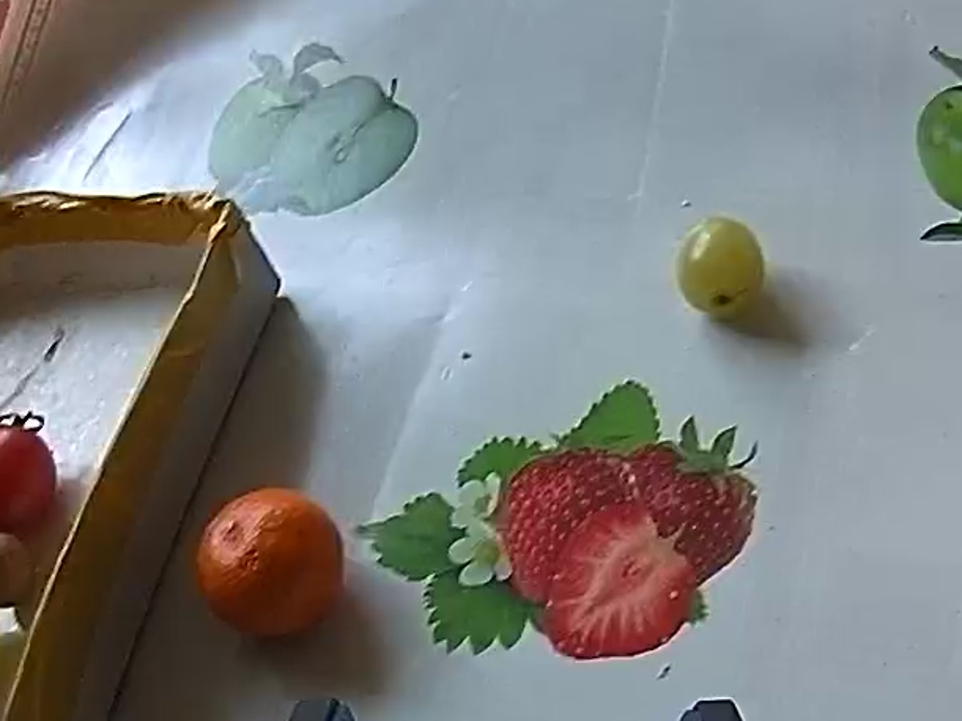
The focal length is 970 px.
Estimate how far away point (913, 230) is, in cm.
25.0
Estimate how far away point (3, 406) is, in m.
0.307
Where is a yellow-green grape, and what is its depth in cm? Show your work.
Location: (715, 260)
Endpoints: (720, 216), (720, 318)
Size in the image = 318 − 216 = 102 px
Actual size ≈ 2.7 cm
Distance from the camera = focal length × actual size / size in the image = 970 × 2.7 / 102 = 25.7 cm
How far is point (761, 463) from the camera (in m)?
0.228
